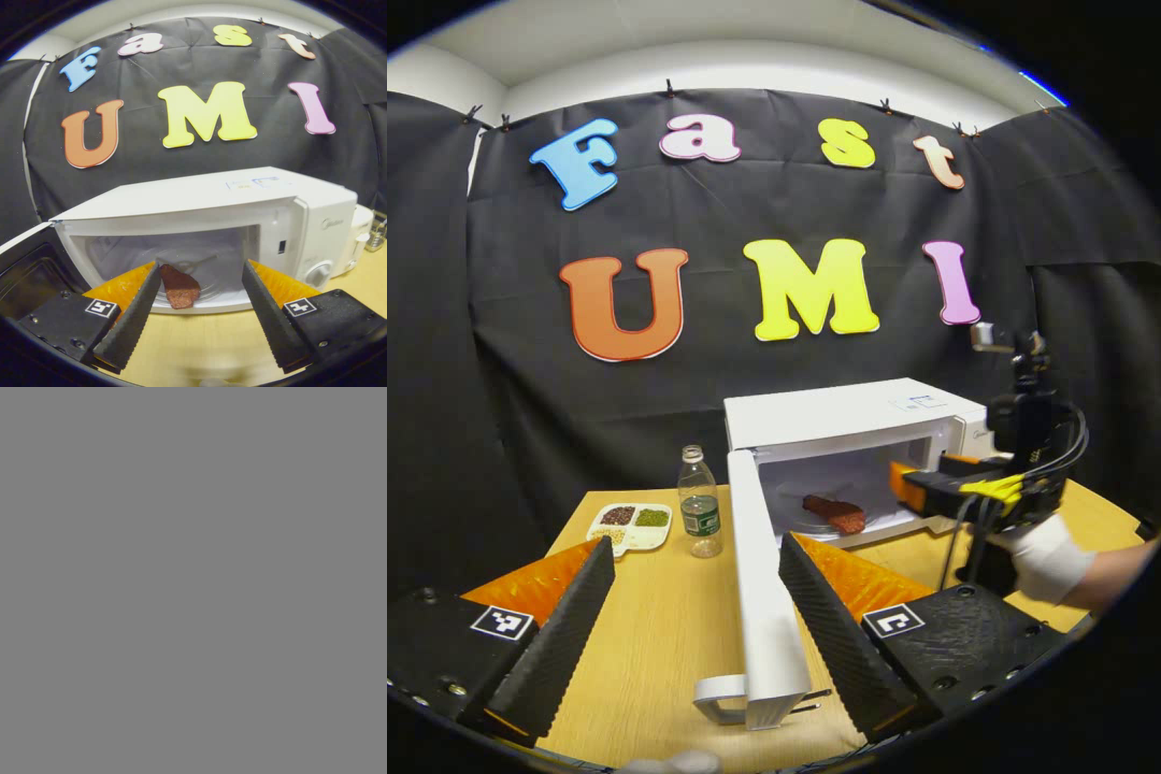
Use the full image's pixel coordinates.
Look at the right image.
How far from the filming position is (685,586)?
42.6cm

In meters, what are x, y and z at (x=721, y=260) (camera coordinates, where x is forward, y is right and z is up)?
(0.799, -0.121, 0.359)

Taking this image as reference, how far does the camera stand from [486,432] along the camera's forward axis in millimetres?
605

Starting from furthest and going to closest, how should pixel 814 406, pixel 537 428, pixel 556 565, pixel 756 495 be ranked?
pixel 537 428, pixel 814 406, pixel 756 495, pixel 556 565

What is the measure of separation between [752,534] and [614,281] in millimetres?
736

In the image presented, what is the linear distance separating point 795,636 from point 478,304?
37.34 inches

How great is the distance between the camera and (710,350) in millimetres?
804

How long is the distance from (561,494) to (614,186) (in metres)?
0.950

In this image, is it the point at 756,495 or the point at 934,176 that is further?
the point at 934,176

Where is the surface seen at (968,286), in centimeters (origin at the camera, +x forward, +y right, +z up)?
(93.1, 63.7, 35.4)

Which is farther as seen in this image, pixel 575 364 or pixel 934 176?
pixel 934 176

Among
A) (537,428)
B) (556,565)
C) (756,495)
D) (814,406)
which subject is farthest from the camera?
(537,428)

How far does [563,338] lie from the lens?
0.692 metres

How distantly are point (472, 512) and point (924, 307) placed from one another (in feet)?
4.465

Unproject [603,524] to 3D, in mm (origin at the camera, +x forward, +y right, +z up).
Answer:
(548, -314, -302)

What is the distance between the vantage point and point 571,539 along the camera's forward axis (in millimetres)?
497

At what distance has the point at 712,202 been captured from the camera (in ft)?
2.535

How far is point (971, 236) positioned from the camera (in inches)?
35.34

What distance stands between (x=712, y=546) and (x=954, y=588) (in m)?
0.504

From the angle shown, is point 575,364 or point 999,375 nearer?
point 575,364

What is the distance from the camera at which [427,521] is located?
0.398 m

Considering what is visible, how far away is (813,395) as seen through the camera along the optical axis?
2.101 feet

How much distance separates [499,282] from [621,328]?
1.190ft
